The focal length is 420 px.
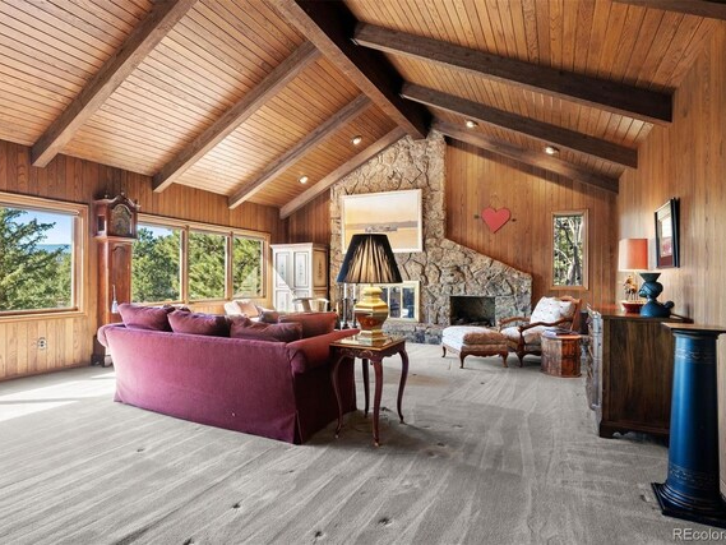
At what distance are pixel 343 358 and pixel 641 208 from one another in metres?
3.88

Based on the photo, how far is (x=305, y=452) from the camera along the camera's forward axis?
2.87 m

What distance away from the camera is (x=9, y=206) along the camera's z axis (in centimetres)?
476

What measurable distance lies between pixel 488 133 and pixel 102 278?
6.28 m

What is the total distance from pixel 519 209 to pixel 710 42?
493cm

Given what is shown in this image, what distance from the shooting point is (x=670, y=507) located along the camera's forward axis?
223 centimetres

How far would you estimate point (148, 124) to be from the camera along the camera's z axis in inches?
213

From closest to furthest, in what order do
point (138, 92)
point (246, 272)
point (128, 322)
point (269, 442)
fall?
point (269, 442), point (128, 322), point (138, 92), point (246, 272)

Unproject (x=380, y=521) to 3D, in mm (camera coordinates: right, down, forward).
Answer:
(86, 1231, 2087)

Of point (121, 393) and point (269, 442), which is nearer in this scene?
point (269, 442)

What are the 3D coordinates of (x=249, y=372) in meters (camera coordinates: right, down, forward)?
(-0.84, 0.73, 3.06)

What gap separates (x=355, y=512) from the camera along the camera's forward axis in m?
2.16

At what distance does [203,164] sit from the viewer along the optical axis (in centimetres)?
675

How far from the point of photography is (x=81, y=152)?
5.32m

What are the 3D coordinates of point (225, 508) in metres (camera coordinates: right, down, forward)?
(-0.72, 1.23, 2.17)

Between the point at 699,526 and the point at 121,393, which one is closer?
the point at 699,526

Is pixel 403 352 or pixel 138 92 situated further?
pixel 138 92

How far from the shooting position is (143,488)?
236cm

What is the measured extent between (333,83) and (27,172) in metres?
4.11

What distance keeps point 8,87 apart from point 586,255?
8120mm

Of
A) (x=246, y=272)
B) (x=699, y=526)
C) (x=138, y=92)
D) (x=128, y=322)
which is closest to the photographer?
(x=699, y=526)

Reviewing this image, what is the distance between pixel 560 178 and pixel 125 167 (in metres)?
6.97

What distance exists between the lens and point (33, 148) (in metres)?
4.87
